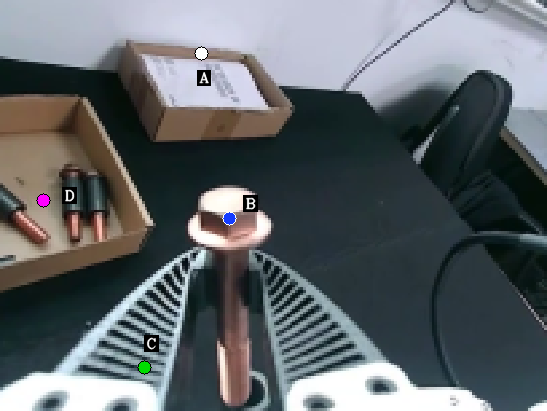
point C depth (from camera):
8.3cm
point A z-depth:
51.2cm
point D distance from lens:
32.5cm
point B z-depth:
10.3cm
